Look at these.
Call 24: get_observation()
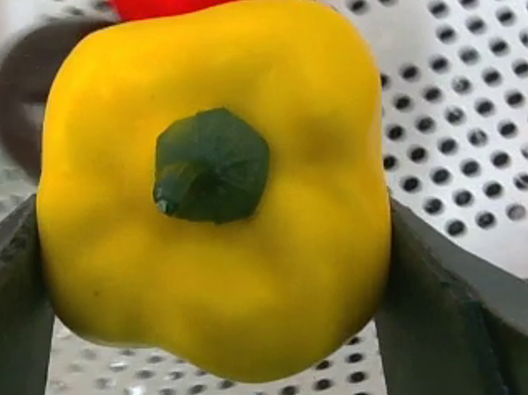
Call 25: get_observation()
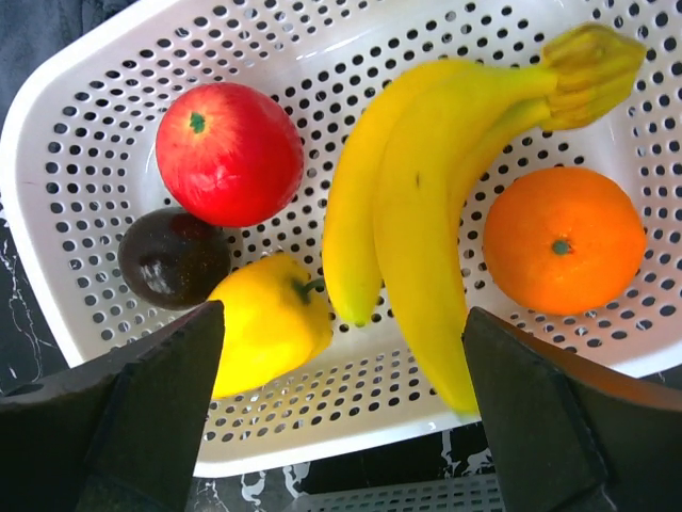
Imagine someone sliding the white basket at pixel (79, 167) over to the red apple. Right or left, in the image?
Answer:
right
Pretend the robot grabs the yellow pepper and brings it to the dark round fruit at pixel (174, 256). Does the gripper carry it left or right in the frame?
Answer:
left
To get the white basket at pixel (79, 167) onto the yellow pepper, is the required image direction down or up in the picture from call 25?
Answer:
down
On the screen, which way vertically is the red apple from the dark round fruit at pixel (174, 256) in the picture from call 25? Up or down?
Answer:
up
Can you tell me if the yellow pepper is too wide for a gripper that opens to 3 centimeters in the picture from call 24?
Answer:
yes
